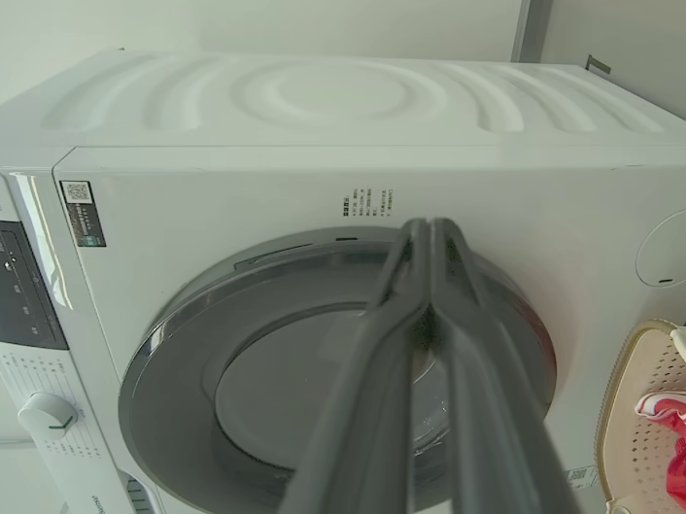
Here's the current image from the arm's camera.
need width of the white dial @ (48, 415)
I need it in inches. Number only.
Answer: 2.0
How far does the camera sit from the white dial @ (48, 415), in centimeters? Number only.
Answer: 49.3
